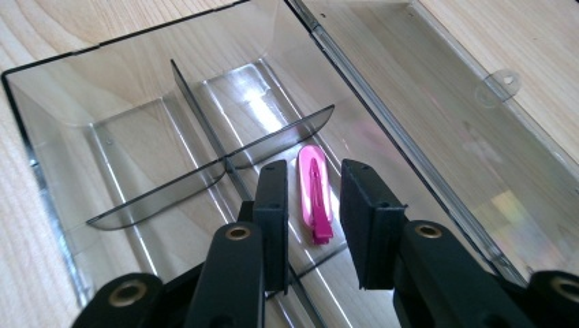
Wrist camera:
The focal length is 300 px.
Q1. depth of the long divider at (206,127)
Use cm.
A1. Roughly 15.3cm

Q2. Depth to the spot at pixel (29,141), please. Use cm.
A2. Roughly 10.2cm

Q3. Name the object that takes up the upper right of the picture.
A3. a clear, open lid

Q4. Could you estimate how far the open lid at (437,115) is from the camera? Use cm.
A4. Roughly 18.7cm

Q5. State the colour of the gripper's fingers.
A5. The gripper's fingers are black.

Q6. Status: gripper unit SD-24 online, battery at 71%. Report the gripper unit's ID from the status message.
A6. SD-24

Q7. Quick one: depth of the pink clip at (313,194)? Use cm.
A7. Roughly 14.7cm

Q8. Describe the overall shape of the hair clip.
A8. elongated, with rounded end

